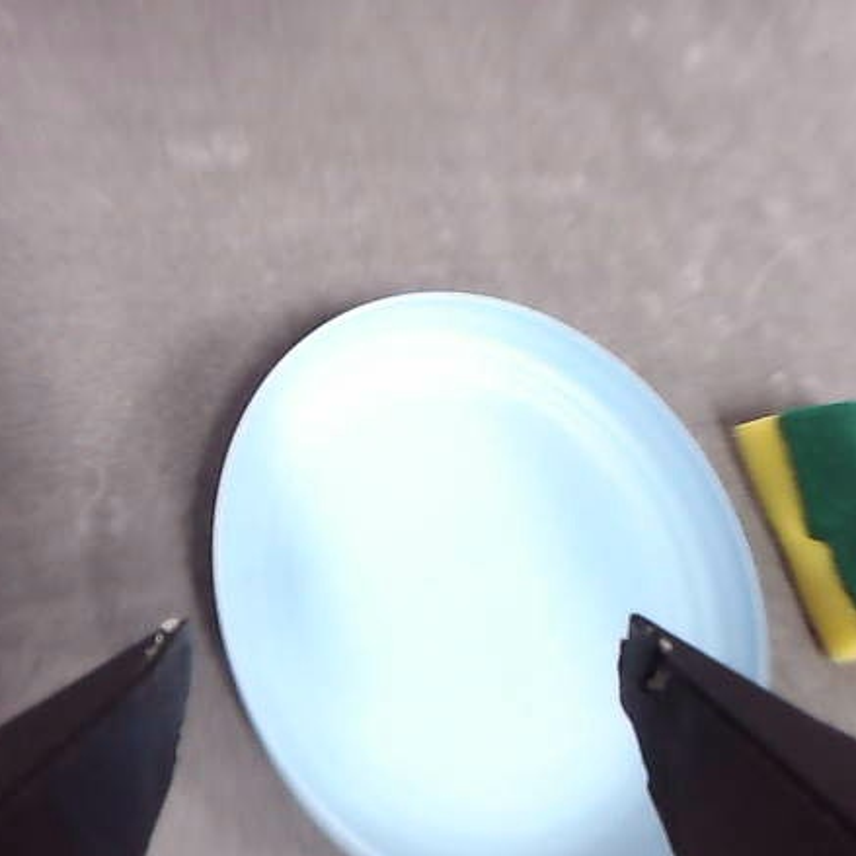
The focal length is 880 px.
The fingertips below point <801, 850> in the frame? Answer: No
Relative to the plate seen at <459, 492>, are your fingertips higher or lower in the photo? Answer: Lower
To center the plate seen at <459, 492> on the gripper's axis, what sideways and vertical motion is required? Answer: 1.9 cm to the right / 4.6 cm down
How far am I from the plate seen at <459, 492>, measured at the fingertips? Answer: About 18.4 cm
